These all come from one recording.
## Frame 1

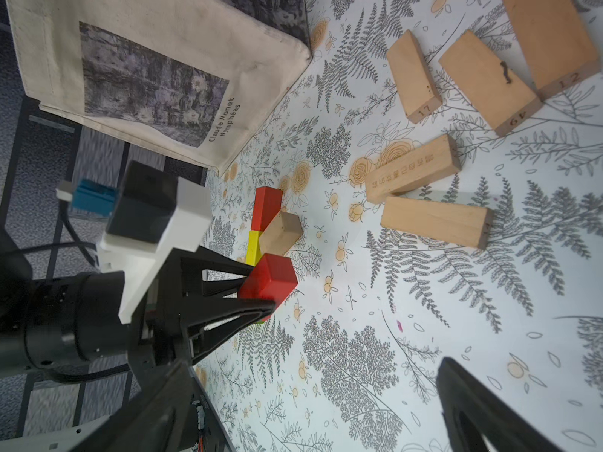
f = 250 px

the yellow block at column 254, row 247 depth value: 0.359 meters
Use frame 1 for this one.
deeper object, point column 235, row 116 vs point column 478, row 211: point column 235, row 116
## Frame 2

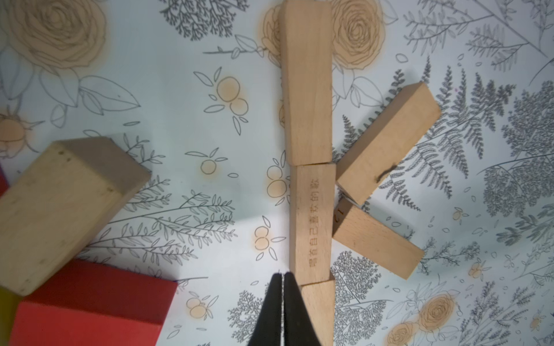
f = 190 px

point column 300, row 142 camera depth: 0.106 meters
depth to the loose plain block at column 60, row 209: 0.076 meters
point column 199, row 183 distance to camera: 0.113 meters
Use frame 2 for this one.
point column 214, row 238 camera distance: 0.122 meters
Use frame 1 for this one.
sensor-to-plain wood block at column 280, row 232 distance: 0.312 meters
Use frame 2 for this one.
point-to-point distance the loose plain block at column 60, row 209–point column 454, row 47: 0.228 meters
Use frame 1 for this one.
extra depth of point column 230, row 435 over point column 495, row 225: 0.238 meters
